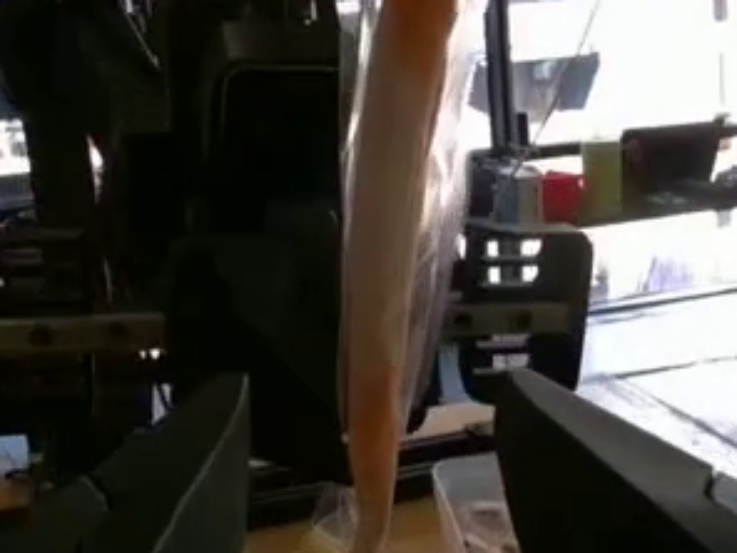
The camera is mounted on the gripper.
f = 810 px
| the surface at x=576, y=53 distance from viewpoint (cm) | 376.2 |
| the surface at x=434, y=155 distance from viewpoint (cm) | 9.7 |
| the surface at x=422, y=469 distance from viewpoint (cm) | 68.0 |
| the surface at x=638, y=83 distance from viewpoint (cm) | 386.6 |
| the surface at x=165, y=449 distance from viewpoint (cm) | 7.9 |
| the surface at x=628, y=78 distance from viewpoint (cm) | 385.0 |
